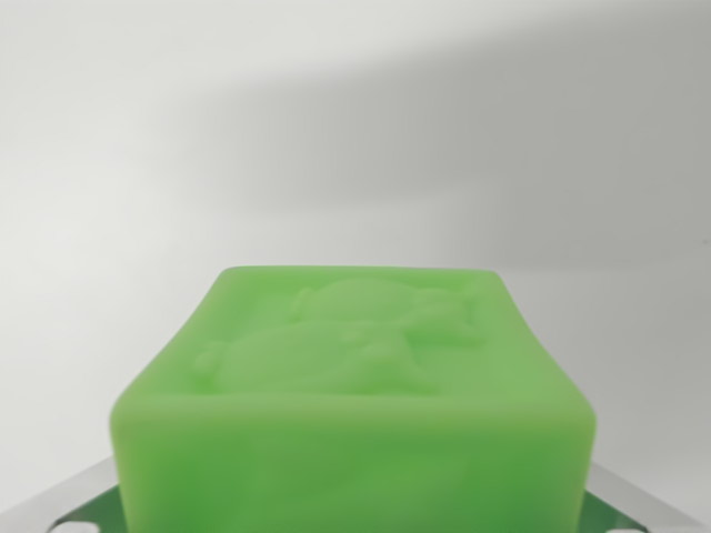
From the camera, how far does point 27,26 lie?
185mm

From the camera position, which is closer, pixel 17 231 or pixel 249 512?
pixel 249 512

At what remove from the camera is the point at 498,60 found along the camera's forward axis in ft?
0.615

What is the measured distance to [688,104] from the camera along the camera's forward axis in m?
0.191

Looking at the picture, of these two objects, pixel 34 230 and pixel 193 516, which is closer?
pixel 193 516

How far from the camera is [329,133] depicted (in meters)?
0.195

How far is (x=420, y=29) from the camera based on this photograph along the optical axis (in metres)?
0.185

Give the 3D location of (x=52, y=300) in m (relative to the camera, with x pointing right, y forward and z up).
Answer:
(-0.117, 0.213, -0.012)

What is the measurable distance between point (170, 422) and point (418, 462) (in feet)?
0.099

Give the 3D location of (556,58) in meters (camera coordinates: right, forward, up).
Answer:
(0.063, 0.187, 0.069)

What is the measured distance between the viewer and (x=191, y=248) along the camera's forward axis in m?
0.207

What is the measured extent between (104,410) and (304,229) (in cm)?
11.1

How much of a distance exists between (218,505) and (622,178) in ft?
0.585

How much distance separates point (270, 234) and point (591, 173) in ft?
0.380

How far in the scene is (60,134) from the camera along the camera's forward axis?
196mm

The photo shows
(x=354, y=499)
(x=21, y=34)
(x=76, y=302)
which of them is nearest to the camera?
(x=354, y=499)

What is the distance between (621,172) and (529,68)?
4.9cm

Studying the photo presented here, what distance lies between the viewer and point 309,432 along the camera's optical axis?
6.7cm

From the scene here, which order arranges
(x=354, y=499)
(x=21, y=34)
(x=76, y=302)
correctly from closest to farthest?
(x=354, y=499) → (x=21, y=34) → (x=76, y=302)

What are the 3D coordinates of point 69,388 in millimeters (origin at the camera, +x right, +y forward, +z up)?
(-117, 224, -47)

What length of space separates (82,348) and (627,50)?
0.223 m

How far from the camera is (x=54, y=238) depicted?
0.206m
